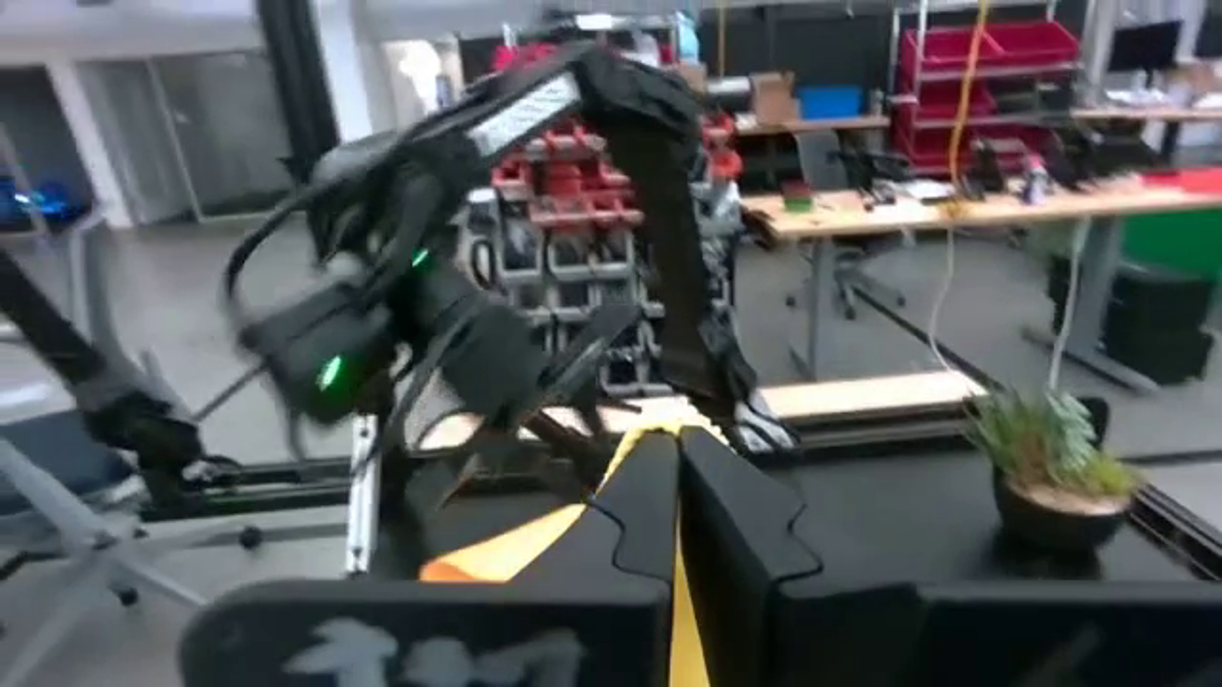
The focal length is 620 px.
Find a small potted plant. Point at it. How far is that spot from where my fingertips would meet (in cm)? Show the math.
Where the fingertips would meet: pixel (674, 452), depth ≈ 10.9 cm
Small potted plant: pixel (1062, 485), depth ≈ 50.8 cm
Ahead = object depth - fingertip depth = 50.8 - 10.9 = 39.9 cm
Right of the fingertips ≈ 36.1 cm
Down from the fingertips ≈ 9.6 cm
Straight-line distance = √(ahead² + right² + down²) = √(39.9² + 36.1² + 9.6²) = 54.7 cm
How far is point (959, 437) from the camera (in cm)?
68.4
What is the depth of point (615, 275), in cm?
215.7
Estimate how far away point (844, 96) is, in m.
4.13
